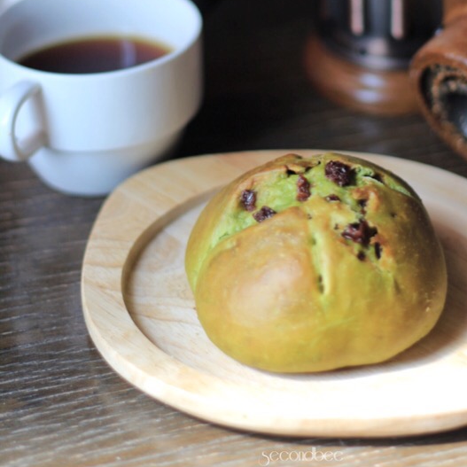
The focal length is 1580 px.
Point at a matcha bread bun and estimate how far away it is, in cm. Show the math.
Location: (315, 265)
Edge pixels: (186, 268), (443, 263)
Size in the image = √((443 - 186)² + (268 - 263)²) = 257 px
Real size ≈ 9.7 cm
Depth = focal length × real size / size in the image = 1580 × 9.7 / 257 = 59.6 cm
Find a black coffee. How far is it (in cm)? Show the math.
Location: (94, 55)
Edge pixels: (18, 60), (168, 48)
Size in the image = √((168 - 18)² + (60 - 48)²) = 150 px
Real size ≈ 7.0 cm
Depth = focal length × real size / size in the image = 1580 × 7.0 / 150 = 73.7 cm
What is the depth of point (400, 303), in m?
0.588
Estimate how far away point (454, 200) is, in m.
0.675
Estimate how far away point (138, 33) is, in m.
0.742
